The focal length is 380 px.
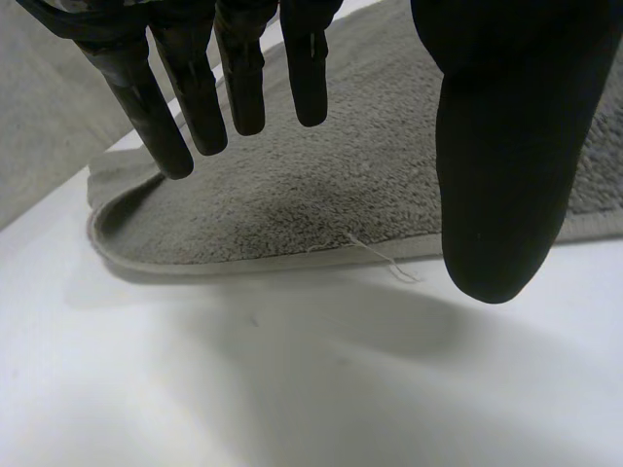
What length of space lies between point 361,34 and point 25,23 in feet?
1.483

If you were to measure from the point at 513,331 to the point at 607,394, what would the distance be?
1.03 inches

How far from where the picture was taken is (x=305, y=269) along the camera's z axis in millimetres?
173

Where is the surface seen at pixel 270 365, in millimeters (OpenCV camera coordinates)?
(-16, 48, 144)

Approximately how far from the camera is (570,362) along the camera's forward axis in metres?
0.105

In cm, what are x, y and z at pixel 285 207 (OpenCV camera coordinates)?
(-1.5, -1.6, 20.8)

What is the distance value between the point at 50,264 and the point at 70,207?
0.432 feet

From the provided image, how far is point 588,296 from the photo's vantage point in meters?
0.116

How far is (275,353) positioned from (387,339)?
0.044 m

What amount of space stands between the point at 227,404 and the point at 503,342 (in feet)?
0.318

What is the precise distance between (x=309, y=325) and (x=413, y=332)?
1.61 inches

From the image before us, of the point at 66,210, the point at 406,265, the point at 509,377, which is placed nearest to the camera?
the point at 509,377

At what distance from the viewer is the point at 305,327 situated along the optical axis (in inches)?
5.88

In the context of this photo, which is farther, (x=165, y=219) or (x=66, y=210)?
(x=66, y=210)

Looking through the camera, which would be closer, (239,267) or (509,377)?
(509,377)

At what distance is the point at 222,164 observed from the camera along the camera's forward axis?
0.288 meters

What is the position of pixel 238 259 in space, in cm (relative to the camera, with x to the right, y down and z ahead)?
(-3.8, 1.1, 19.5)

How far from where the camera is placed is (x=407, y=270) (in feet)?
0.484

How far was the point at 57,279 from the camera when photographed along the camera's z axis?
293mm

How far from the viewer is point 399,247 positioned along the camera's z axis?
155 millimetres

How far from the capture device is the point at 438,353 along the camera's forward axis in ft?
0.395

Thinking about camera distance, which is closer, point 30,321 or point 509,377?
point 509,377

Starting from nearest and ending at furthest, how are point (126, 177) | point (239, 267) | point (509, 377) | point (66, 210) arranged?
1. point (509, 377)
2. point (239, 267)
3. point (126, 177)
4. point (66, 210)
